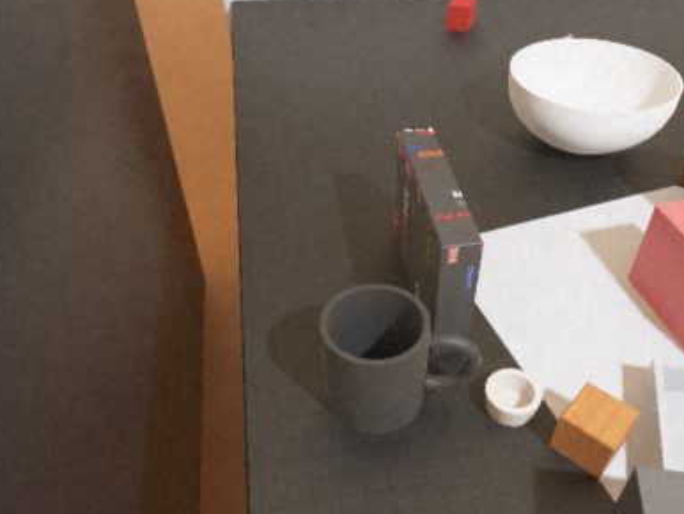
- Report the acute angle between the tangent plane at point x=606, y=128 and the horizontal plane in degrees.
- 82°
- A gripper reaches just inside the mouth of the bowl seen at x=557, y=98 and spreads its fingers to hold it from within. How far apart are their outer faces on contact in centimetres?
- 17 centimeters
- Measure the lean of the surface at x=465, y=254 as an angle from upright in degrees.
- 1°
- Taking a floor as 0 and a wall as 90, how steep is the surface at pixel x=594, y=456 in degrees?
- 90°
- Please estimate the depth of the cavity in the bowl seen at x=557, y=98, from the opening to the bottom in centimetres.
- 7 centimeters
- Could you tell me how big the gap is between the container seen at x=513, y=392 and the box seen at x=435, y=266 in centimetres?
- 4 centimeters
